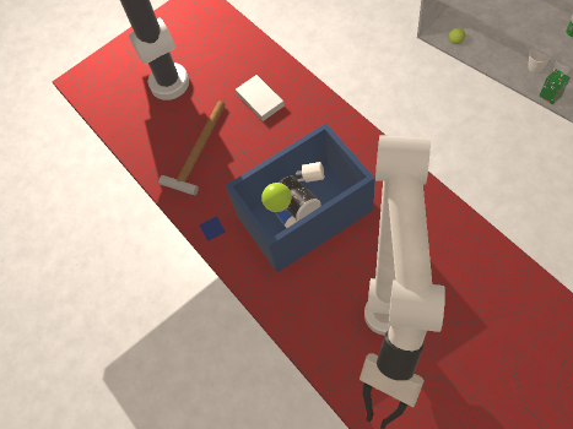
Distance from the hammer at [194, 156] to the box at [259, 97]? Use meters. Tell me briefly.

Just about 0.26 meters.

How far are the can at [299, 199] and point [158, 109] from each other? Use meters. Answer in a sentence.

The distance is about 0.61 meters.

Could you estimate how far the can at [299, 199] is from the camera? Use meters. Tell me briefly.

Around 1.54 meters.

the tile at [211, 228] further than 0.7 meters from cam

Yes

